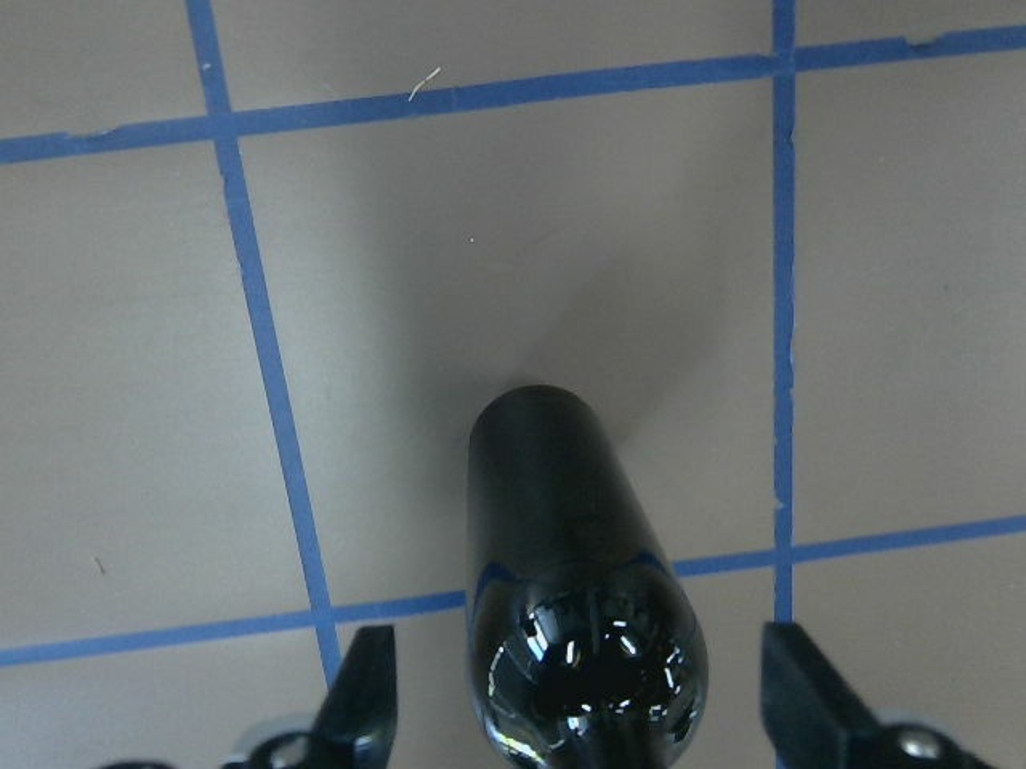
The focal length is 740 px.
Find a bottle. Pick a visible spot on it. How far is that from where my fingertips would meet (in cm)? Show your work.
Where the fingertips would meet: at (574, 653), depth ≈ 16.0 cm
Bottle: at (585, 644), depth ≈ 17.9 cm
Ahead = object depth − fingertip depth = 17.9 − 16.0 = 1.9 cm
Right of the fingertips ≈ 0.4 cm
Down from the fingertips ≈ 0.5 cm
Distance = √(ahead² + right² + down²) = √(1.9² + 0.4² + 0.5²) = 2.0 cm
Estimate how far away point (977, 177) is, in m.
0.34
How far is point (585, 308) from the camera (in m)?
0.34
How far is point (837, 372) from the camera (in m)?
0.36
